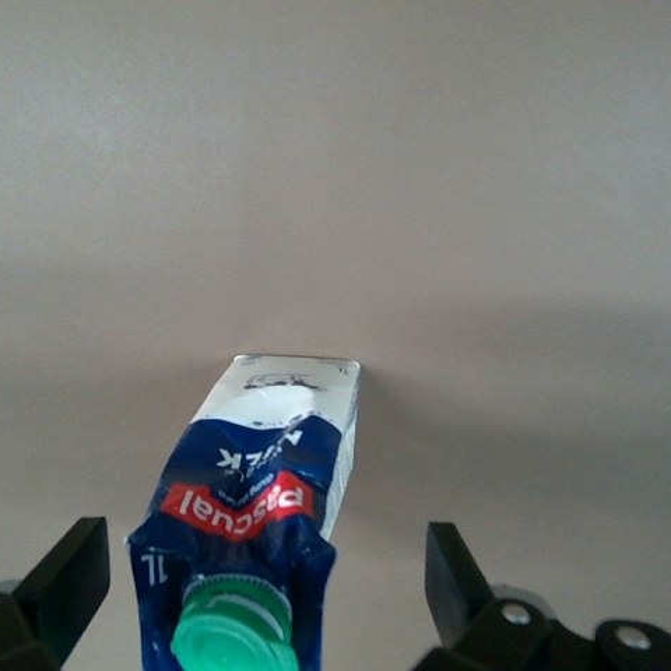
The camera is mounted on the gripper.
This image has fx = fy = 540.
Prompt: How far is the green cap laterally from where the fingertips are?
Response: 0.8 cm left

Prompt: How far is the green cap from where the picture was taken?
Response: About 13.6 cm

